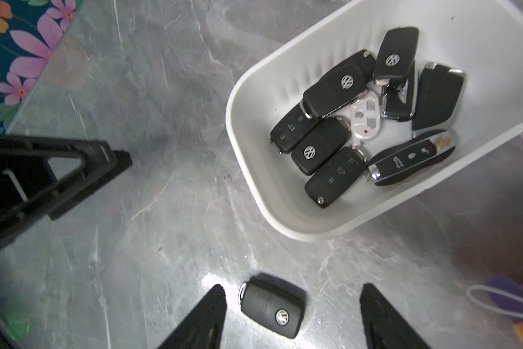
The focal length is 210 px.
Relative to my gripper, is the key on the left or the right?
left
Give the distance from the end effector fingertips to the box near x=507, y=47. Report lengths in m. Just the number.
0.245
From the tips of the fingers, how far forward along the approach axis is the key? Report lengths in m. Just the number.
0.061
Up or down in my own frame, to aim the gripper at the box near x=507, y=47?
up
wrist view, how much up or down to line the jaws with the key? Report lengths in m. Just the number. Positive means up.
-0.107
